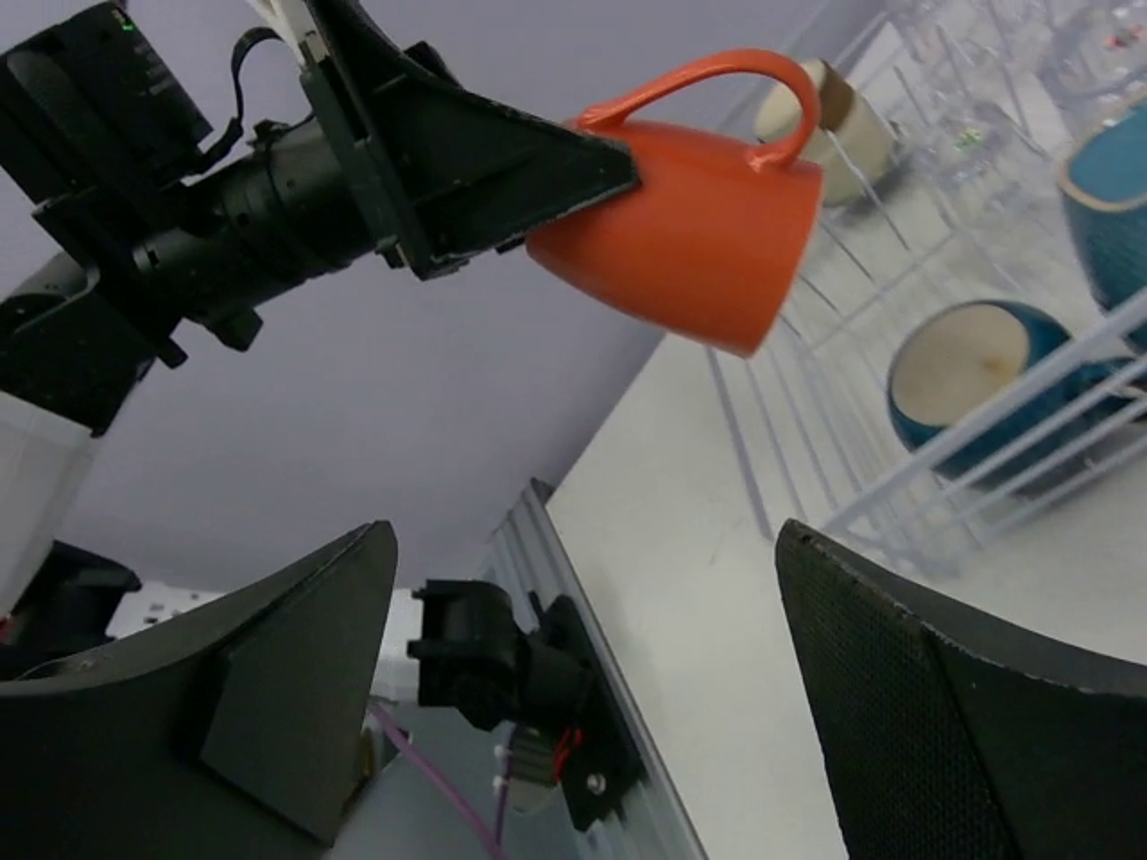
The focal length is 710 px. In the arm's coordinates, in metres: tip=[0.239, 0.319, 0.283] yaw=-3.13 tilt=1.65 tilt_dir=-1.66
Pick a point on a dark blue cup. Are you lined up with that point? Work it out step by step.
Dark blue cup: at (1104, 169)
Going straight down, the gripper lands at: (1131, 814)
Gap right in the image ≈ 0.131 m (measured in the arm's xy plane; from this camera angle, the point appears left of the landing spot)
Gap up in the image ≈ 0.157 m
Image right, in the arm's axes = (cos(yaw), sin(yaw)) = (cos(-3.13), sin(-3.13)) = (-1.000, -0.012)
Image up, in the arm's axes = (-sin(yaw), cos(yaw)) = (0.012, -1.000)
Move = gap right × image right + gap up × image up = 0.131 × (-1.000, -0.012) + 0.157 × (0.012, -1.000) = (-0.129, -0.159) m
Goal = tip + move = (0.239, 0.319) + (-0.129, -0.159) = (0.110, 0.160) m
Distance to move = √((-0.129)² + (-0.159)²) = 0.205 m
Lined up (within 0.02 m)? 0.205 ≥ 0.02, so no
